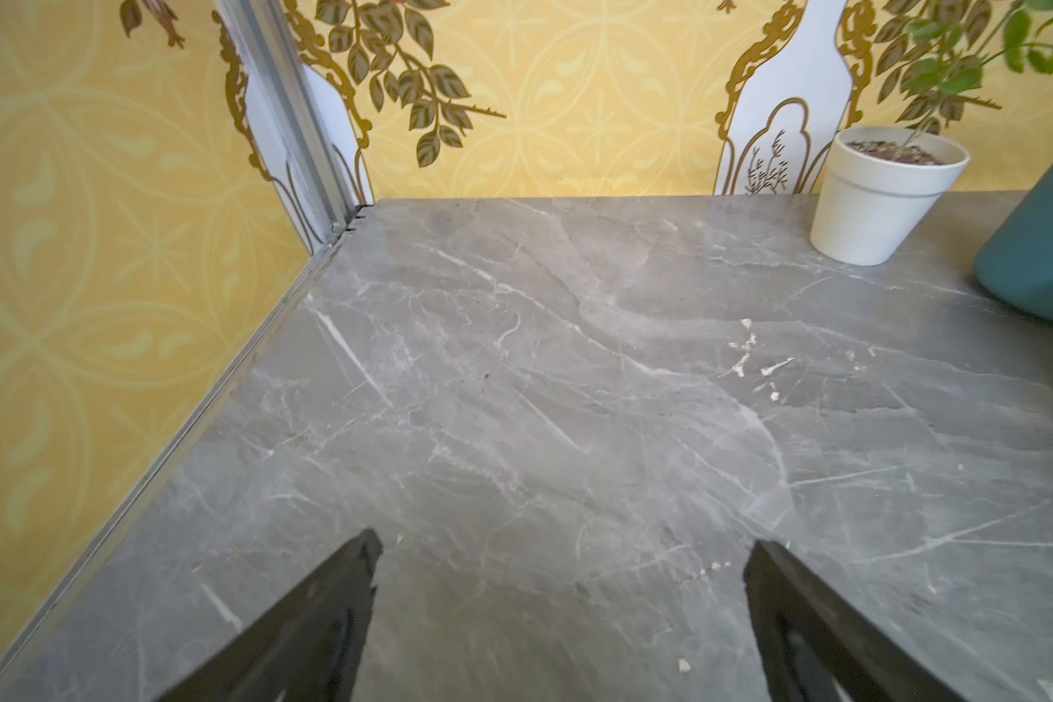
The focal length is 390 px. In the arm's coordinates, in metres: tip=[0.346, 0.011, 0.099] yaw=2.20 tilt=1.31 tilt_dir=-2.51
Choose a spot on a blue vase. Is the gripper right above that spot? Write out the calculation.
Blue vase: at (1018, 267)
Where the gripper would land: (562, 661)
Offset right in the image ≈ 0.337 m
Offset up in the image ≈ 0.208 m
Image right, in the arm's axes = (cos(yaw), sin(yaw)) = (cos(2.20), sin(2.20)) = (-0.589, 0.808)
Image up, in the arm's axes = (-sin(yaw), cos(yaw)) = (-0.808, -0.589)
Move = offset right × image right + offset up × image up = 0.337 × (-0.589, 0.808) + 0.208 × (-0.808, -0.589) = (-0.367, 0.150) m
Target = tip + move = (0.346, 0.011) + (-0.367, 0.150) = (-0.021, 0.161) m
Distance to move = √((-0.367)² + 0.150²) = 0.396 m
Lined up (within 0.02 m)? 0.396 ≥ 0.02, so no
